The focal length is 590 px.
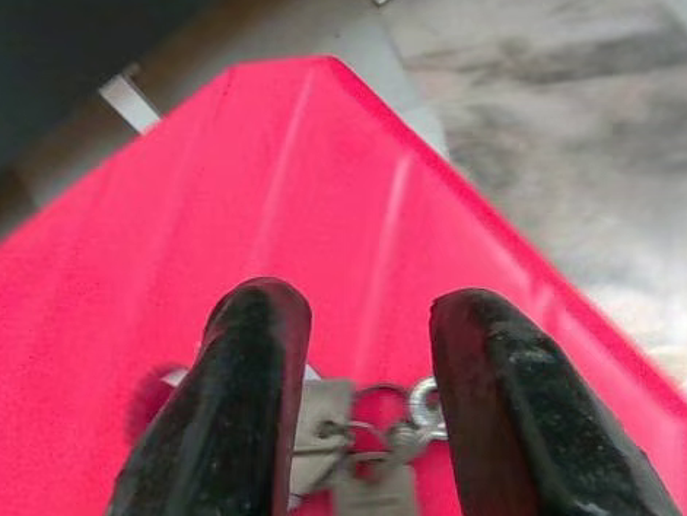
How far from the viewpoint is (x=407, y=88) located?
32.49 inches

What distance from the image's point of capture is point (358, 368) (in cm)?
18.3

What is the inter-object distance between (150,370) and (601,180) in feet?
1.92

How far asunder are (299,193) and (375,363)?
0.08 meters

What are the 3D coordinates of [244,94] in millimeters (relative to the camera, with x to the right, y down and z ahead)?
(-45, -74, 269)

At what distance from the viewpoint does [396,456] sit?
15.4 cm

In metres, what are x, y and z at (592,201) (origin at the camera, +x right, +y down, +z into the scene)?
(0.274, -0.062, 0.657)

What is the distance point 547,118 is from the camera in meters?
0.72

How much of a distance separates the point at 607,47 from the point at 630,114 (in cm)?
10.7

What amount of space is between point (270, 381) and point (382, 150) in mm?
179

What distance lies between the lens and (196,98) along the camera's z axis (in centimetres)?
27.8

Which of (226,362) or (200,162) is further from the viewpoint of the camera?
(200,162)

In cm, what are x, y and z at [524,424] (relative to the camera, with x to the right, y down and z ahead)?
(1.9, 1.7, 6.1)

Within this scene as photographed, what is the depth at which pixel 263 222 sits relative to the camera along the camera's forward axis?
0.23 meters

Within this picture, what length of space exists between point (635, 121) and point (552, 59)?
142 millimetres

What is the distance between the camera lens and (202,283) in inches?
9.15

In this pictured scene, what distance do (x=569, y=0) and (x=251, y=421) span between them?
0.86 m

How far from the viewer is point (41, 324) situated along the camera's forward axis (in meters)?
0.25

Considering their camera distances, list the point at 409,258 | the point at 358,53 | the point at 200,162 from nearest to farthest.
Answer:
1. the point at 409,258
2. the point at 200,162
3. the point at 358,53

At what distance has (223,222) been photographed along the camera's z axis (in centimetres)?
24.2

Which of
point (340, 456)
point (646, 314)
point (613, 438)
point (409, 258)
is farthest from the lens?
point (646, 314)

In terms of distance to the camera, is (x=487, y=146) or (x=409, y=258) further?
(x=487, y=146)
